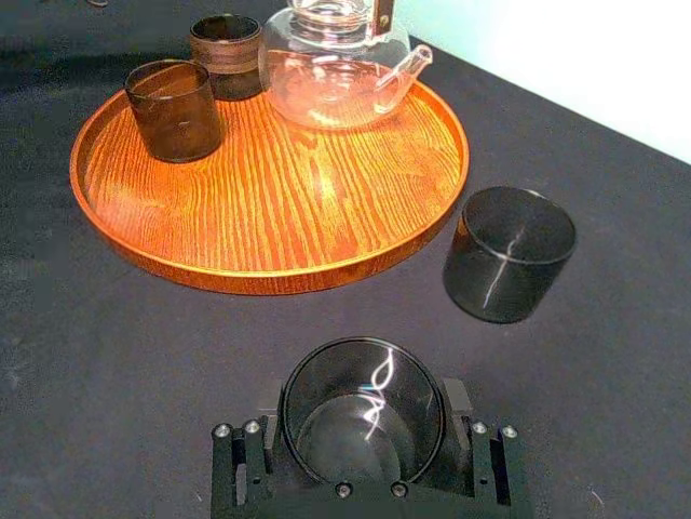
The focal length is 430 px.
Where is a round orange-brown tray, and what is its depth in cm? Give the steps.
Pixel: (281, 194)
Endpoints: (76, 197), (465, 184)
Size in pixels = √((465 − 76)² + (197 − 184)²) = 389 px
True size ≈ 28.8 cm
Depth = focal length × true size ÷ size in pixels = 430 × 28.8 ÷ 389 = 31.8 cm
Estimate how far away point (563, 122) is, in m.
0.427
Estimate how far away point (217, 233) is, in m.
0.305
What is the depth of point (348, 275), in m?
0.274
